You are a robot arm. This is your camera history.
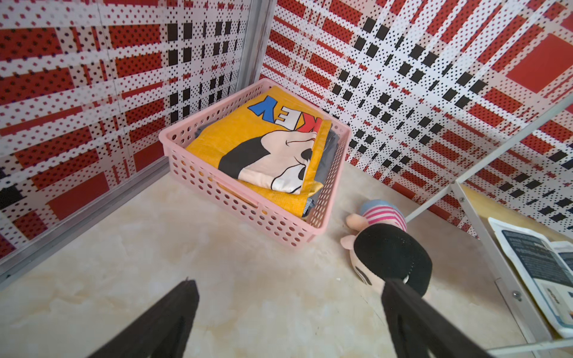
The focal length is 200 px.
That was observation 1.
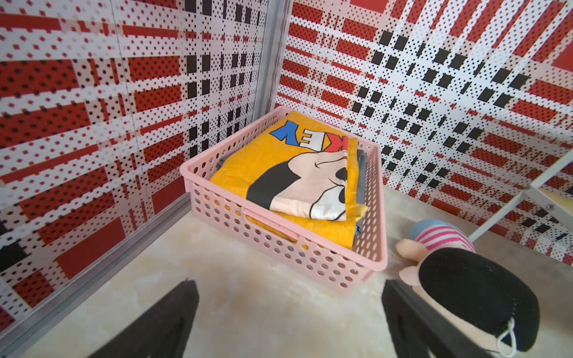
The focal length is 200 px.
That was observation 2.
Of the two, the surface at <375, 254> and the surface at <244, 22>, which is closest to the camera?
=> the surface at <375, 254>
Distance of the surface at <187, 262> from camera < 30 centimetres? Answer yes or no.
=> yes
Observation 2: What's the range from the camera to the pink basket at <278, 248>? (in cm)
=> 25.2 centimetres
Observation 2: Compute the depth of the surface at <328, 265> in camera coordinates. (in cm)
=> 23.3 centimetres
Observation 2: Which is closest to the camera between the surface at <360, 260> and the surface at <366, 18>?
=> the surface at <360, 260>
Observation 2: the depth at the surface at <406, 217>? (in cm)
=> 42.5 centimetres
